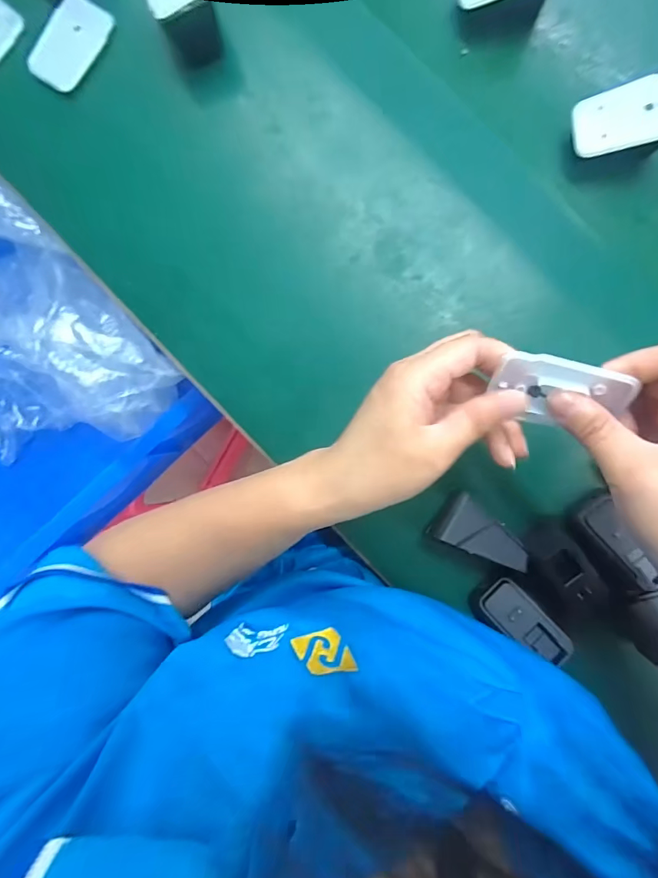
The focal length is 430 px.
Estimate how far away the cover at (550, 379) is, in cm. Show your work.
Edges: (492, 376), (628, 410)
True span: about 7.3 cm
Span in the image = sqrt((628 - 492)^2 + (410 - 376)^2) = 140 px
Depth = focal length * true span / span in the image = 430 * 7.3 / 140 = 22.4 cm
